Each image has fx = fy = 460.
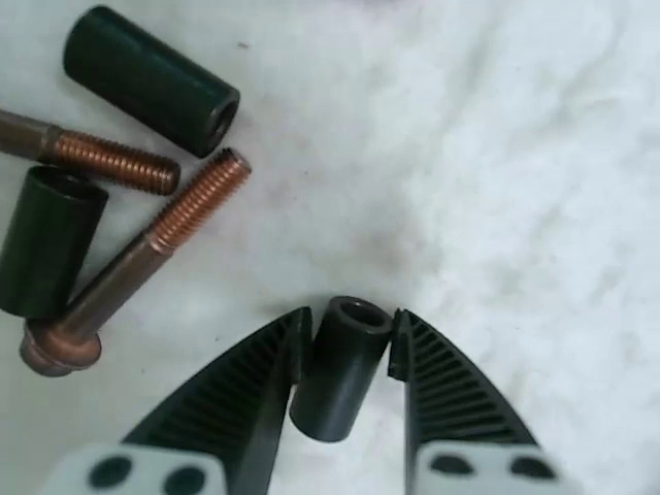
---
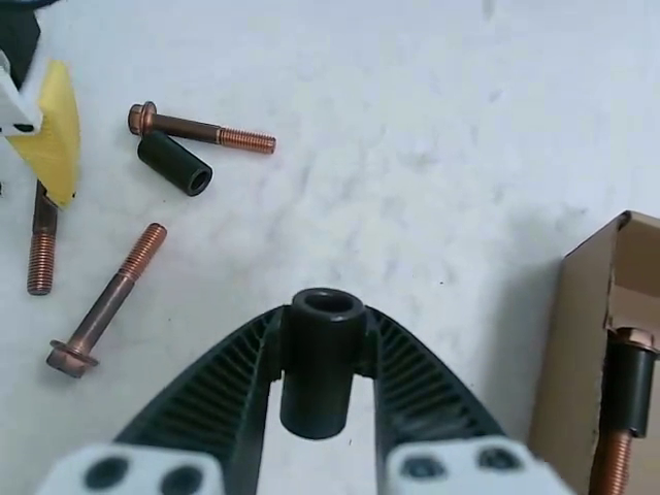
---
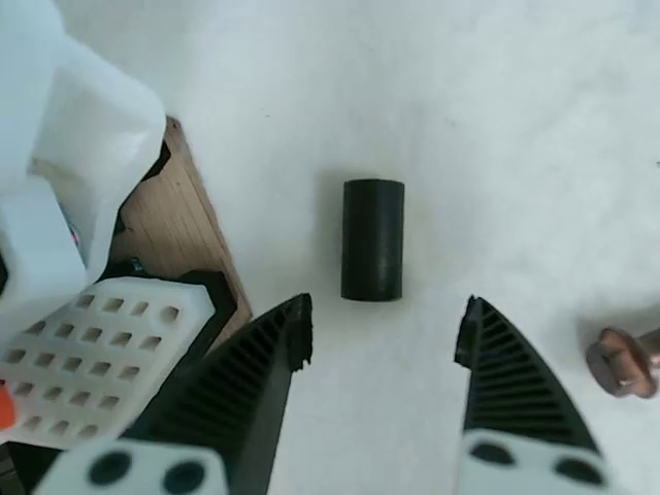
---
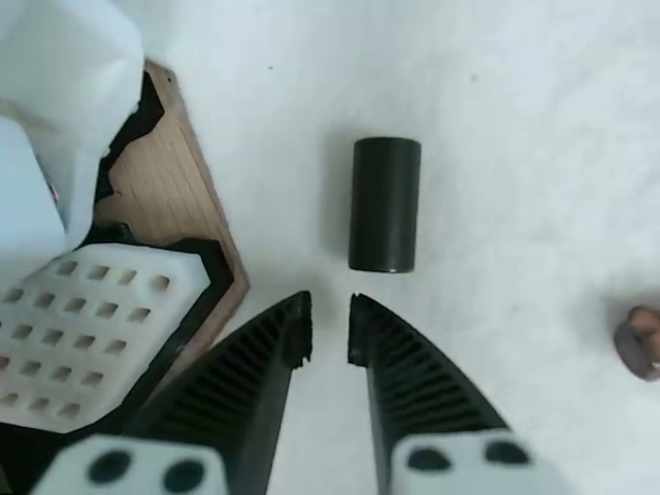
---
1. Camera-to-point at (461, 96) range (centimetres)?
Measured from the camera, the point at (461, 96) is 14.5 cm away.
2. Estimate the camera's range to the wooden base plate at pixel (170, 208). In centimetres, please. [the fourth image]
The range from the camera to the wooden base plate at pixel (170, 208) is 15.2 cm.
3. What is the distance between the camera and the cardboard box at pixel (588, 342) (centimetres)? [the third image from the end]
The cardboard box at pixel (588, 342) sits 18.1 cm from the camera.
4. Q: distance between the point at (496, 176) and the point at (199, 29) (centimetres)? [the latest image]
The point at (496, 176) and the point at (199, 29) are 10.6 cm apart.
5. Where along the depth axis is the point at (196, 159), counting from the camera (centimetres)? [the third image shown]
Along the camera's viewing axis, the point at (196, 159) is 15.2 cm out.
